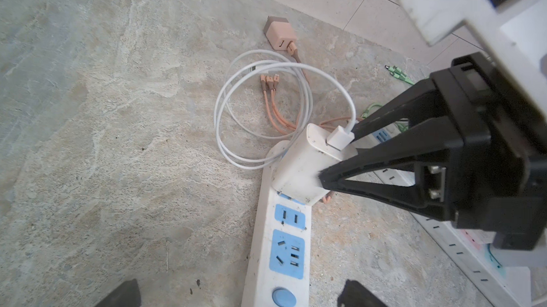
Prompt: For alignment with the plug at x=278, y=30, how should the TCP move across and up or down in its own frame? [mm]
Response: right by 68, then up by 114

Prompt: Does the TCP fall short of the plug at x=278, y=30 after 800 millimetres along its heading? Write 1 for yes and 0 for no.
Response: 0

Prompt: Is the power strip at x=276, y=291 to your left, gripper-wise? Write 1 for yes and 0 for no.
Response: 0

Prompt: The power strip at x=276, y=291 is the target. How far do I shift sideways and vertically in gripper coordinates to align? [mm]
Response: right by 30, then down by 78

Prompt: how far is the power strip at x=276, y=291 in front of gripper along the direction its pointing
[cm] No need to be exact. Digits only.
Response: 5

